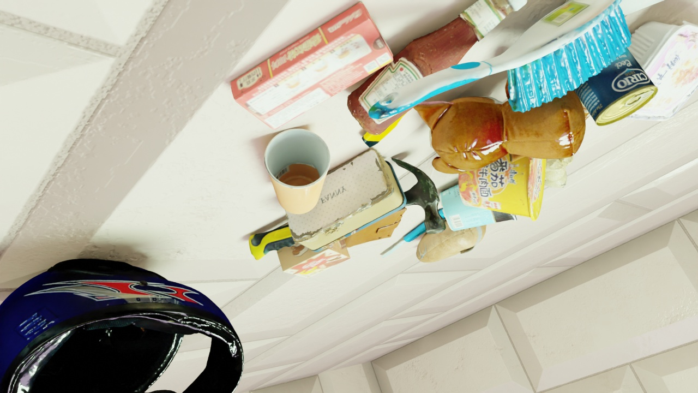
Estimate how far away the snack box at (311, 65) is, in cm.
50.3
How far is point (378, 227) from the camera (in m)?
0.946
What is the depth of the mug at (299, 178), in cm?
64.5
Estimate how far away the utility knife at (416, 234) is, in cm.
112.6
